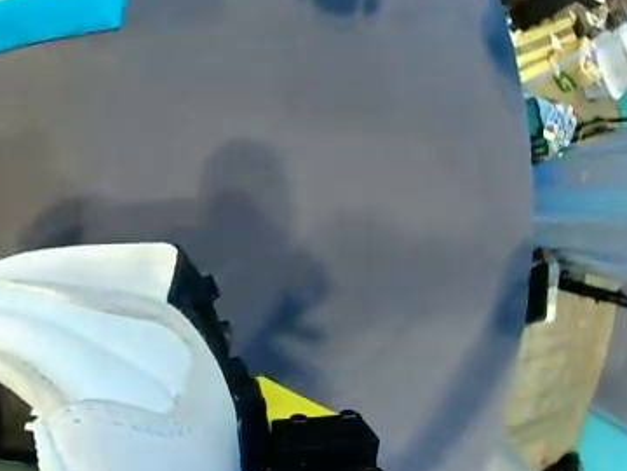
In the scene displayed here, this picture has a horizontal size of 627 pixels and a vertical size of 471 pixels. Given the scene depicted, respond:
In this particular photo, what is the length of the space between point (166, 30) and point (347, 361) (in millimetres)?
515

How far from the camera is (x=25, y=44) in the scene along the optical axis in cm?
35.7

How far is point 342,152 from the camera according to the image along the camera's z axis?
472 millimetres

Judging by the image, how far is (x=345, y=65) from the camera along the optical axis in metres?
0.47

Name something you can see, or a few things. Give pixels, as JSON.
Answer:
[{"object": "shoe", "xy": [16, 407]}]

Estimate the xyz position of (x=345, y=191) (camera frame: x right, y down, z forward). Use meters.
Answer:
(0.043, -0.057, 0.475)

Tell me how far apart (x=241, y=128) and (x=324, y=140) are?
108 mm

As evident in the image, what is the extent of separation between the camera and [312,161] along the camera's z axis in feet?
1.52

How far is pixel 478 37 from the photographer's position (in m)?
0.52

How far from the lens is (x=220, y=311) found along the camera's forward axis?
44.8cm

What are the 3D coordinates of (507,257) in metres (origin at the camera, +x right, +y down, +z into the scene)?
(0.322, 0.033, 0.542)

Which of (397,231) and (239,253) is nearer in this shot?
(239,253)

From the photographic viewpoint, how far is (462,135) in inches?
20.16

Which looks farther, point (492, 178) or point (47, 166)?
point (492, 178)

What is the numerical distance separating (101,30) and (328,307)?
1.609ft

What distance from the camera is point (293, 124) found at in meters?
0.46

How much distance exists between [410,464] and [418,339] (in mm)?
238
